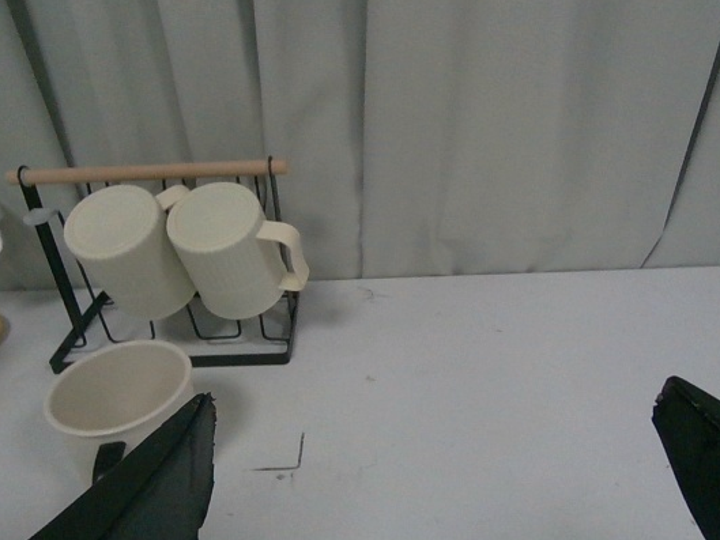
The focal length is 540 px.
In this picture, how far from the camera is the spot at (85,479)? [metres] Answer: 0.355 m
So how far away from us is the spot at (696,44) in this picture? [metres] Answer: 0.472 m
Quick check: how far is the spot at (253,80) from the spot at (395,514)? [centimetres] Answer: 37.8 cm
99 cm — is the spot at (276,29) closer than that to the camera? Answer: Yes
